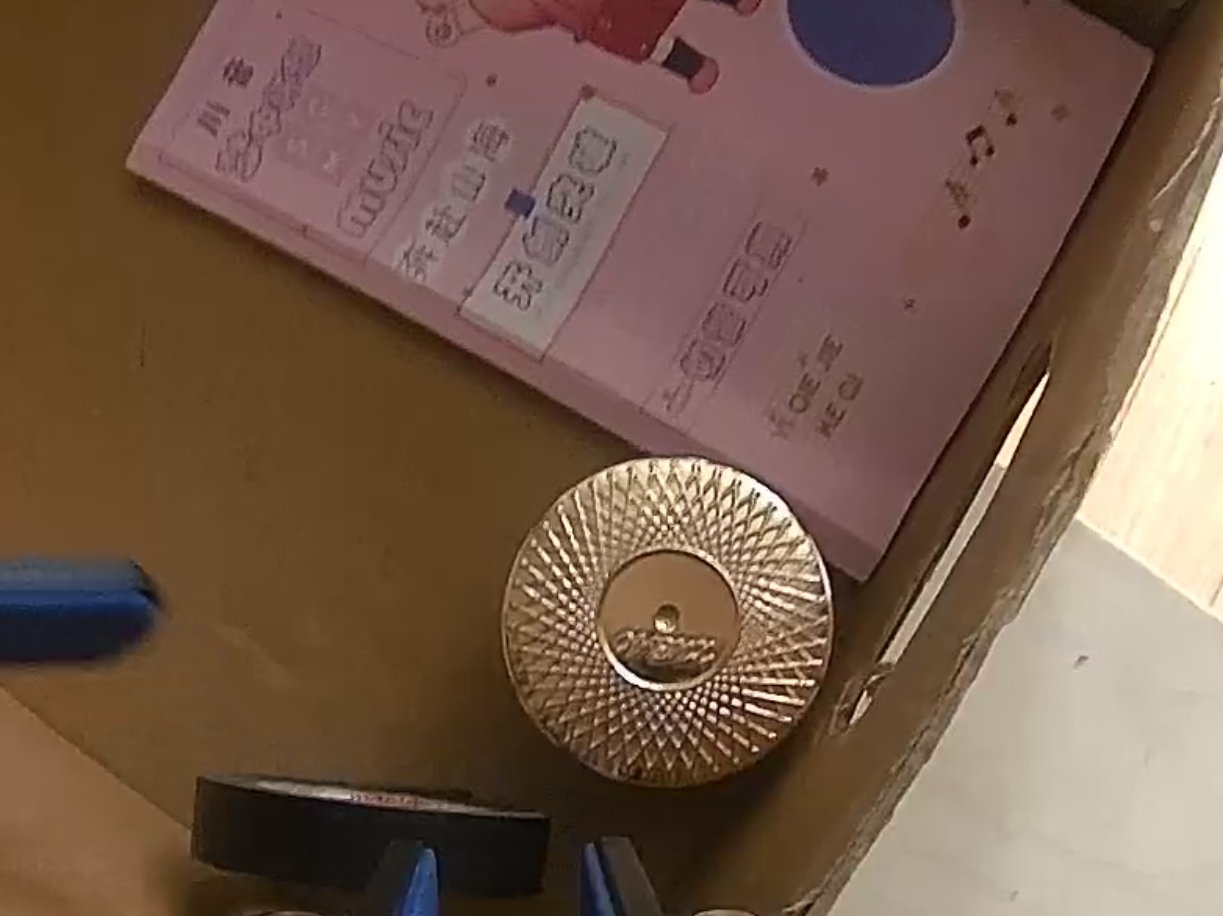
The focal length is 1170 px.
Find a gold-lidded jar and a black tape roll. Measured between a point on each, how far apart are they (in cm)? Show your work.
Gold-lidded jar: at (671, 597), depth ≈ 20.6 cm
Black tape roll: at (297, 830), depth ≈ 18.8 cm
Difference across the image ≈ 7.4 cm
Depth difference = 20.6 - 18.8 = 1.8 cm
Straight-line distance = √(difference across the image² + depth difference²) = √(7.4² + 1.8²) = 7.6 cm
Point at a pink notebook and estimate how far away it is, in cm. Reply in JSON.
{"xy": [618, 96], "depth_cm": 23.7}
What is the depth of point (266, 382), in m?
0.262
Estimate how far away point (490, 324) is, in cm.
25.1
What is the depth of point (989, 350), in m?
0.225
